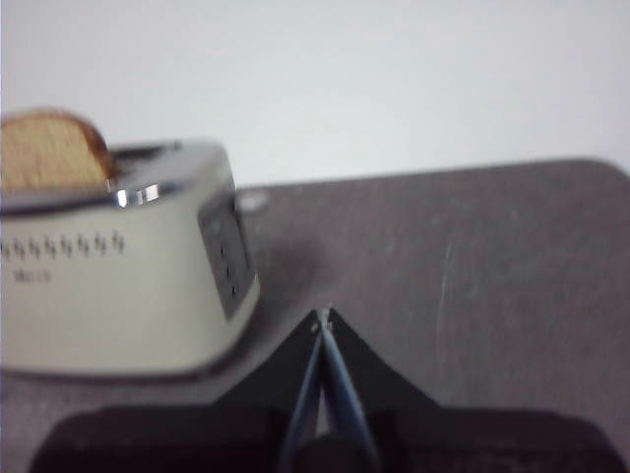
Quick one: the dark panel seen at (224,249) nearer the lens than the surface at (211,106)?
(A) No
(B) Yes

B

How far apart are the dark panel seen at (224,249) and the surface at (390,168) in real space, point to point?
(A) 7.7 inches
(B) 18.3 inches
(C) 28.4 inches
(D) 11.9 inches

B

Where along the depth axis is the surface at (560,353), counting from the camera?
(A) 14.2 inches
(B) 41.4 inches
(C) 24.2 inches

A

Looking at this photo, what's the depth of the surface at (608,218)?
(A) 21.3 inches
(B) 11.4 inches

A

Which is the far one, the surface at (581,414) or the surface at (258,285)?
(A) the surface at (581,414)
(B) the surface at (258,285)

B

